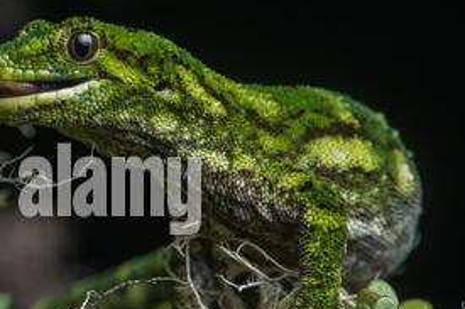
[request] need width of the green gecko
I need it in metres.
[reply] 0.017 m.
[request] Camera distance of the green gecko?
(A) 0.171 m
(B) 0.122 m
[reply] (A) 0.171 m
